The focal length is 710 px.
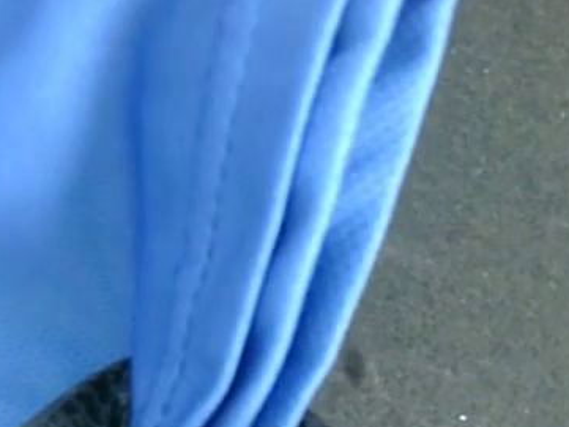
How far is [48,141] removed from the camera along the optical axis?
0.130 meters

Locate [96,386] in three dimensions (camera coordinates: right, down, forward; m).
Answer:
(-0.031, 0.028, 0.112)

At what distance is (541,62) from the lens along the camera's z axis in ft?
0.681

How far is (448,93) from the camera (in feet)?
0.624

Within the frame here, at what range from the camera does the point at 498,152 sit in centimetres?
19.5

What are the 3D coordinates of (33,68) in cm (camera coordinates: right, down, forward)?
(-4.6, -2.7, 13.0)

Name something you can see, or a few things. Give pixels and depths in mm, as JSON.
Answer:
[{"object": "blue shirt", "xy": [24, 211], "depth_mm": 128}]

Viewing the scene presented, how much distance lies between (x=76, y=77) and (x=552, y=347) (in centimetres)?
13.5

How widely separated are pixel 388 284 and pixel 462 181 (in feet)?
0.119

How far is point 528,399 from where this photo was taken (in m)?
0.181

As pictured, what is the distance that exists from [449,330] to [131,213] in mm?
86

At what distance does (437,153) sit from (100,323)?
0.098m

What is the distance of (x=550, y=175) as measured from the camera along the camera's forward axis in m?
0.201

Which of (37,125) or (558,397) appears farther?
(558,397)

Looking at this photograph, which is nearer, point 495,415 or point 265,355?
point 265,355

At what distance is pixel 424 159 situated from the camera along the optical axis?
0.183m

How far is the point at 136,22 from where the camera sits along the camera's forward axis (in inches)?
5.29

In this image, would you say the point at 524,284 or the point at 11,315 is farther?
the point at 524,284
